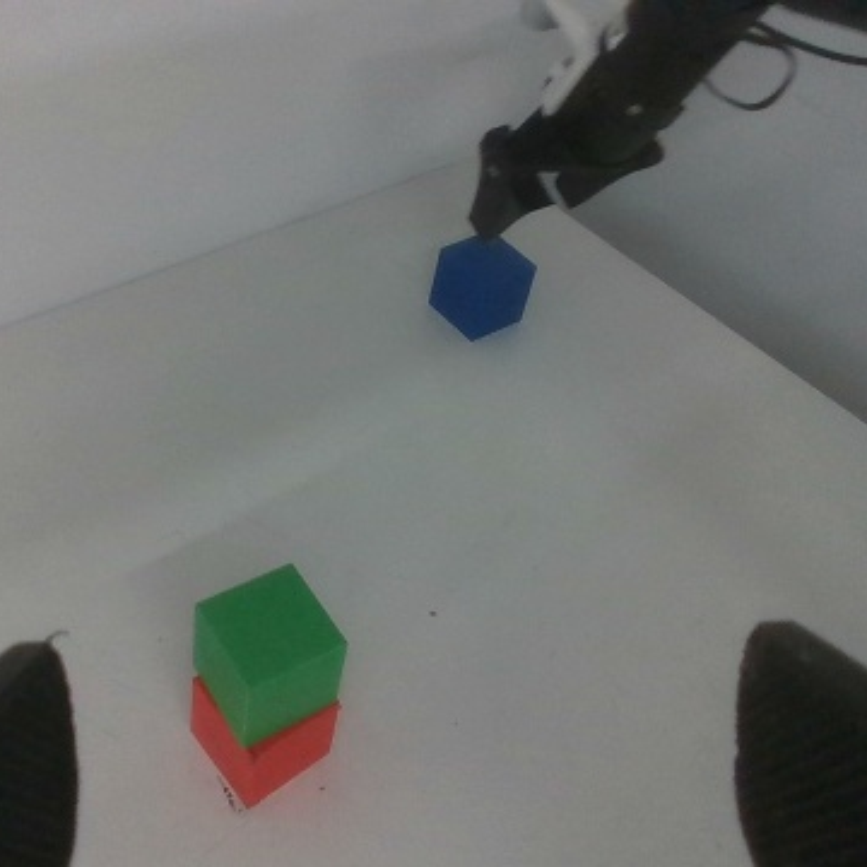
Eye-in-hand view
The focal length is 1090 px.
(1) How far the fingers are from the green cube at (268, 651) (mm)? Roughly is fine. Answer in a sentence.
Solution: From the fingertips, the distance to the green cube at (268, 651) comes to 353mm.
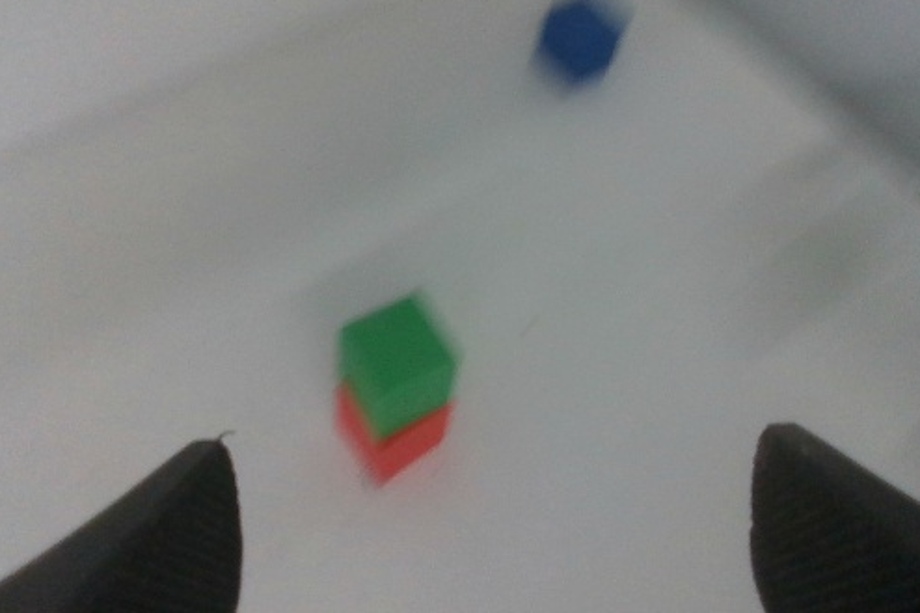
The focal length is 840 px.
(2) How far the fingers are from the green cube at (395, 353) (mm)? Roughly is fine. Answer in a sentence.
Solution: From the fingertips, the distance to the green cube at (395, 353) comes to 331mm.
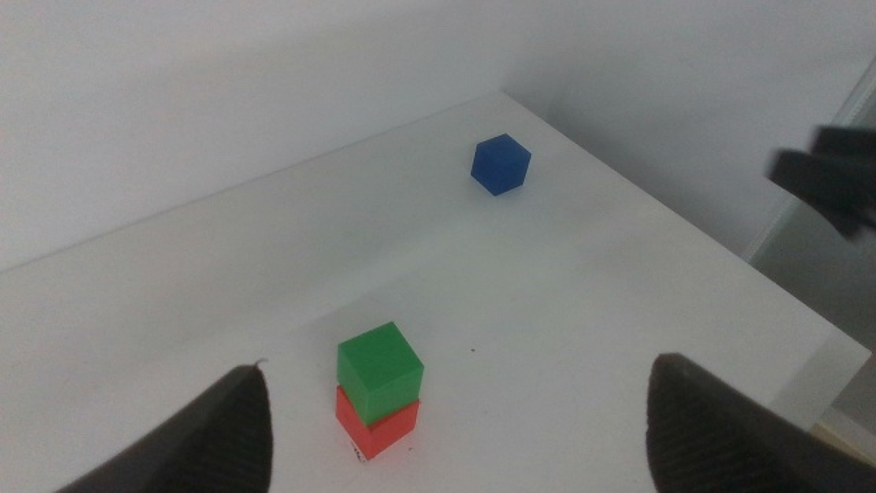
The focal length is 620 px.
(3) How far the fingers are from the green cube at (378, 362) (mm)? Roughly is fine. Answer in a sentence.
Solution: From the fingertips, the distance to the green cube at (378, 362) comes to 359mm.
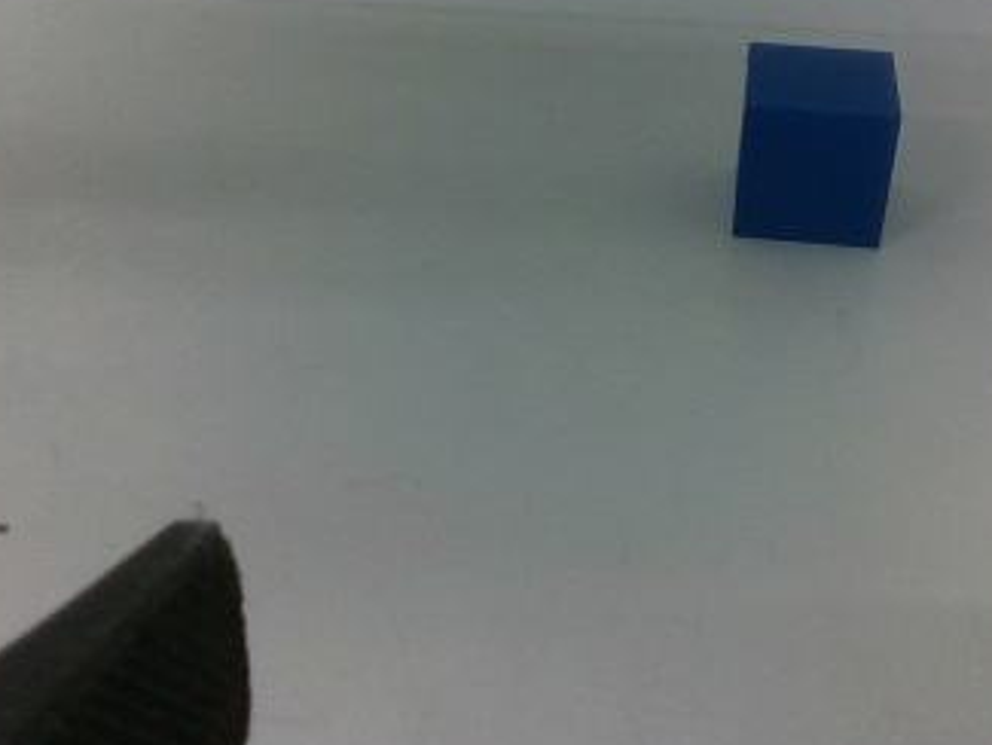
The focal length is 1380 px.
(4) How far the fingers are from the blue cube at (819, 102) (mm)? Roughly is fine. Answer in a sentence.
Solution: From the fingertips, the distance to the blue cube at (819, 102) comes to 342mm.
